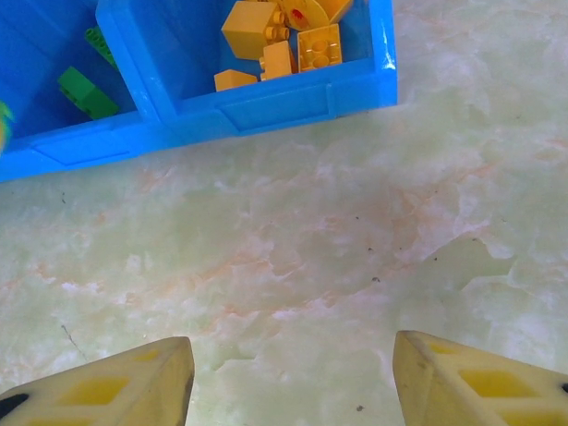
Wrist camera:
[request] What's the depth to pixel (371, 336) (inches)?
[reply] 8 in
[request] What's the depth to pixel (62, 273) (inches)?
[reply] 11 in
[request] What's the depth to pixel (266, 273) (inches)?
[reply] 9 in
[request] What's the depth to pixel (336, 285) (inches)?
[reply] 9 in
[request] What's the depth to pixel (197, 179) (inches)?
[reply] 11 in
